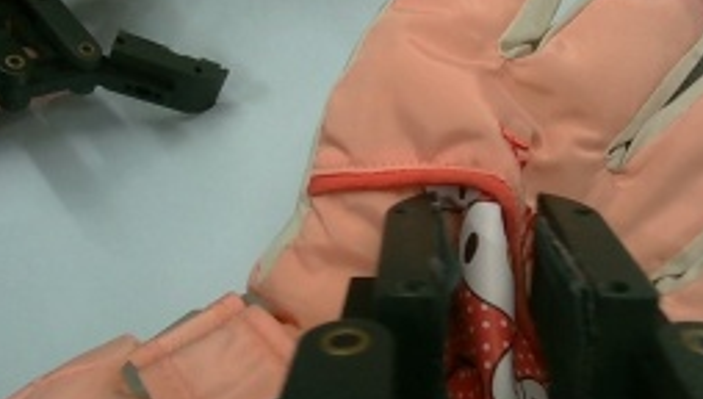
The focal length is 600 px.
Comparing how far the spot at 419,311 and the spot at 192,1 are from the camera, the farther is the spot at 192,1.
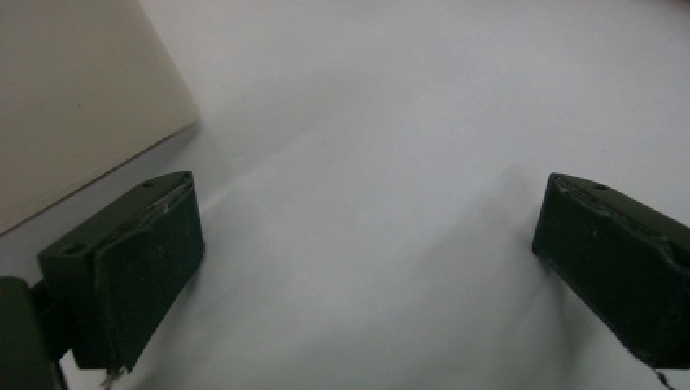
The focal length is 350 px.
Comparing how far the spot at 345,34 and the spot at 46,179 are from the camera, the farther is the spot at 345,34.
